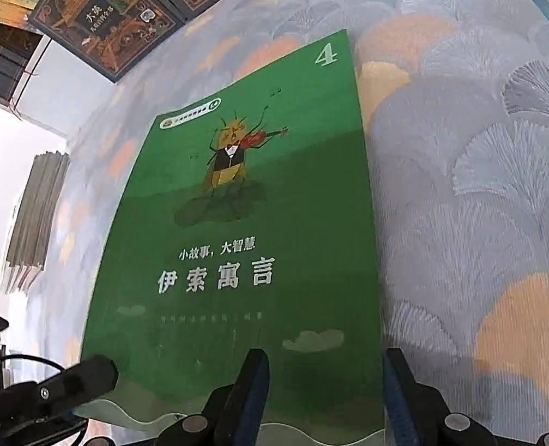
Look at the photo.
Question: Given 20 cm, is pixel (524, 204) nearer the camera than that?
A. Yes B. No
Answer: A. Yes

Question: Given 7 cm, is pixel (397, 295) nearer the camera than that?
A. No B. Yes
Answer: A. No

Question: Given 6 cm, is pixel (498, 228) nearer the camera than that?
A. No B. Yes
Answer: A. No

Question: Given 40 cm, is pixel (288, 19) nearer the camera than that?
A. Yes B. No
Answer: A. Yes

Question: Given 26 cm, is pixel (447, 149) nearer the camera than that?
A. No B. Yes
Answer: B. Yes

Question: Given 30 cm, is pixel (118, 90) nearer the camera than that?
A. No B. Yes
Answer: A. No

